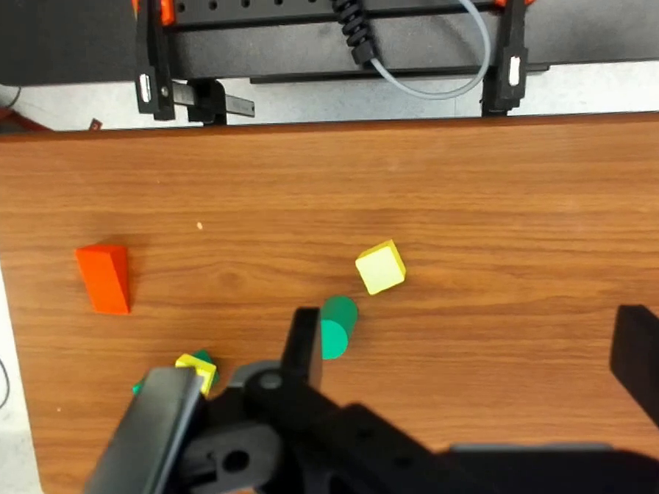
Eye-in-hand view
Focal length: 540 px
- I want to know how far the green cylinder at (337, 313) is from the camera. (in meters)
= 0.404
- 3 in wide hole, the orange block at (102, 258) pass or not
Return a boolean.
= True
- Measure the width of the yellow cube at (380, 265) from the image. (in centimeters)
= 3.3
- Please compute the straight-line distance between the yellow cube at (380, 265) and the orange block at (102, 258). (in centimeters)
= 22.7
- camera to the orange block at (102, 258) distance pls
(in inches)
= 17.2
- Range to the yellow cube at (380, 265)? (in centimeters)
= 40.5
